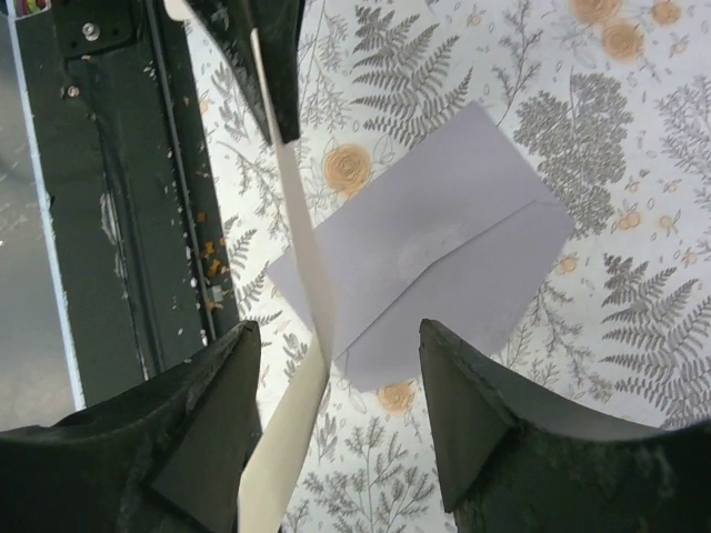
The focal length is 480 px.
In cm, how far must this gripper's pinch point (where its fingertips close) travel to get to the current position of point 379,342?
24.6

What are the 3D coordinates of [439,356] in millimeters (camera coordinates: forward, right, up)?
(122, 21, -23)

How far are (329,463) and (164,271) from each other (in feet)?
0.698

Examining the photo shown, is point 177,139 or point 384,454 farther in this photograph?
point 177,139

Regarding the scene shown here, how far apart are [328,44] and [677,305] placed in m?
0.348

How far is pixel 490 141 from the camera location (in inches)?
15.33

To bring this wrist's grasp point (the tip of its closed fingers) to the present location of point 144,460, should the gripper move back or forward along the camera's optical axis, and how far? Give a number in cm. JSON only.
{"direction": "back", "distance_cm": 8.4}

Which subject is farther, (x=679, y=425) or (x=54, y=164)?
(x=54, y=164)

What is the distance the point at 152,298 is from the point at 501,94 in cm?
33.6

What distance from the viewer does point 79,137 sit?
1.365 ft

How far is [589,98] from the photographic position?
0.385 metres

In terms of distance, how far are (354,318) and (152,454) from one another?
32.6 centimetres

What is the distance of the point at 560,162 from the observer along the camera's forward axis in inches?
15.14

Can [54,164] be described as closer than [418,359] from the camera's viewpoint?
No

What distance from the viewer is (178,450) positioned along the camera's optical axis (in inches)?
3.06

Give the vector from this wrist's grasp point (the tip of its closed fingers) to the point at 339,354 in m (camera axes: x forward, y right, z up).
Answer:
(0.242, -0.008, -0.052)

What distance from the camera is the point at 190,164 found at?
16.42 inches

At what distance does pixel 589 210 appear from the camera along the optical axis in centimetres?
38.1

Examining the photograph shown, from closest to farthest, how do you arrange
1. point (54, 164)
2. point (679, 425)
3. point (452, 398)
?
1. point (452, 398)
2. point (679, 425)
3. point (54, 164)

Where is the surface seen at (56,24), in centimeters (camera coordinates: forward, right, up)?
(42.0, -26.8, 21.6)

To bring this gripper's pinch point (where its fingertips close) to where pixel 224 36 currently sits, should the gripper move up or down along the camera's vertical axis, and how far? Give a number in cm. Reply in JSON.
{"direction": "up", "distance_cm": 8.2}

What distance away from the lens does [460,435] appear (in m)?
0.101

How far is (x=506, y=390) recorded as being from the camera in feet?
0.295

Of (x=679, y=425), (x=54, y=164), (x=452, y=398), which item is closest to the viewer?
(x=452, y=398)

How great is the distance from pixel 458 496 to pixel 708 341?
14.15 inches

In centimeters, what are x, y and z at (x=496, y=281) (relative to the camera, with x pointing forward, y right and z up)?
(38.4, 11.1, -1.2)

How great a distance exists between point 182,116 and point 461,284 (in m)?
0.279
